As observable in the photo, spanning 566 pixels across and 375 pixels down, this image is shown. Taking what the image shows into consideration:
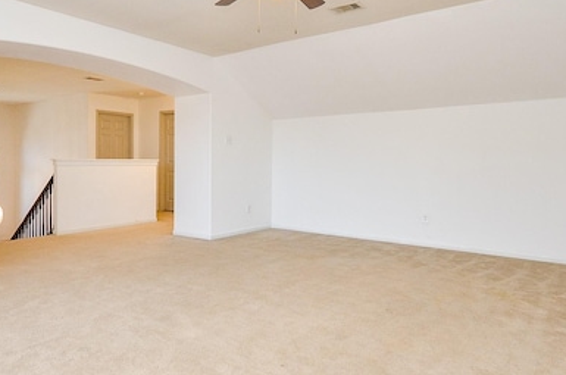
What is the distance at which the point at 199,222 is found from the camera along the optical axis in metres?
6.02

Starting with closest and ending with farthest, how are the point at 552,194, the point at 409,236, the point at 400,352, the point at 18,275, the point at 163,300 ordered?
1. the point at 400,352
2. the point at 163,300
3. the point at 18,275
4. the point at 552,194
5. the point at 409,236

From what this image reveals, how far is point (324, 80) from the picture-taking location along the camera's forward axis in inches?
221

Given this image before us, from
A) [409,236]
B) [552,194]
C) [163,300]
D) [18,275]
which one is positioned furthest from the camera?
[409,236]

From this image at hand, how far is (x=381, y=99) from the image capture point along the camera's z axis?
5.67 metres

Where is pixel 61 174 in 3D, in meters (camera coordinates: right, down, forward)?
(-3.54, -0.22, 6.38)

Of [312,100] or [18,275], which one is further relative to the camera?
[312,100]

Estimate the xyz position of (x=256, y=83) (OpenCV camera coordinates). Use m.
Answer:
(-0.41, -1.60, 6.15)

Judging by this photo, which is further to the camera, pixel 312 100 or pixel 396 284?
pixel 312 100

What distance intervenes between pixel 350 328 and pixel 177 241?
3547mm

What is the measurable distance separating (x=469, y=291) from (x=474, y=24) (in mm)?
2607

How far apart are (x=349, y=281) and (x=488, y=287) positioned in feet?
4.18

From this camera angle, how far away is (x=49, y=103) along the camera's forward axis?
31.1 ft

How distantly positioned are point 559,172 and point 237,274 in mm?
3820

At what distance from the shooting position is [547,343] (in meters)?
2.63

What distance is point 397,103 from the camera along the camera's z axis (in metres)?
5.65

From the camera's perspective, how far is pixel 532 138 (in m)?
4.87

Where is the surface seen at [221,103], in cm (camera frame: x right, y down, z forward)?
(-93, -125, 599)

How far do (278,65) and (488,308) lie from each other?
3913 mm

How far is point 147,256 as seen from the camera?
4857mm

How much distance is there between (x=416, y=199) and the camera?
5.70 metres

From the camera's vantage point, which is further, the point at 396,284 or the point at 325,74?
the point at 325,74

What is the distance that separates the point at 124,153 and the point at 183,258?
561cm
